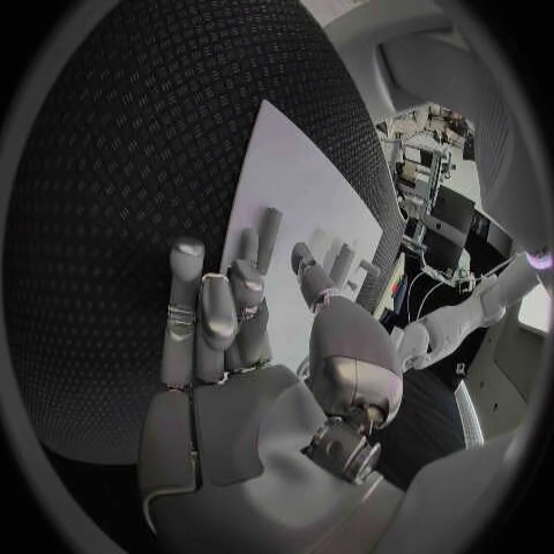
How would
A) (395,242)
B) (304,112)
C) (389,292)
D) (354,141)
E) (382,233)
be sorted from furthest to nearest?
(389,292)
(395,242)
(382,233)
(354,141)
(304,112)

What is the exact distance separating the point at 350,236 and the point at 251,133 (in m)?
0.199

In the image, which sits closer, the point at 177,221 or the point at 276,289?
the point at 177,221

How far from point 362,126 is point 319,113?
102 millimetres

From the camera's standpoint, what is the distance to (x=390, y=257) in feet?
1.650

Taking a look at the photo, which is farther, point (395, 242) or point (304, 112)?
point (395, 242)

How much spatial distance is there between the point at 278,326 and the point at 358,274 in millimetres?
216

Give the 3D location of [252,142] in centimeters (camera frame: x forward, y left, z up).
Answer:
(10.3, 1.6, 8.3)

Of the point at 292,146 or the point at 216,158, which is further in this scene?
the point at 292,146

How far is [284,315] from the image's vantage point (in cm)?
21.2

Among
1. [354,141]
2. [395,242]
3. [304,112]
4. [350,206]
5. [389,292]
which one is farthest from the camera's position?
[389,292]

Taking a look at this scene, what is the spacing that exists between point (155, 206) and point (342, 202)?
8.32 inches

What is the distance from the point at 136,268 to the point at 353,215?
0.906 feet

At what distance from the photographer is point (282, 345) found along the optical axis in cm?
24.2

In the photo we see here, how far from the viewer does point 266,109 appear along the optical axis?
0.097m

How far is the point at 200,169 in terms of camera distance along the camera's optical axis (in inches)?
3.72

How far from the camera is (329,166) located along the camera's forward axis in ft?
0.513

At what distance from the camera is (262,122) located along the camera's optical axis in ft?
0.329

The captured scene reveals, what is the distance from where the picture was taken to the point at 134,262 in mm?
89

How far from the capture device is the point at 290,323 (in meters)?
0.229

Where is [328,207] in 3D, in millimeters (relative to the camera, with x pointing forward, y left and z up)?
(179, -69, 69)

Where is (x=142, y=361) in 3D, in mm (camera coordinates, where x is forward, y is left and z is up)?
(116, 134, -70)

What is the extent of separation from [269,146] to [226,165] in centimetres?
3.8
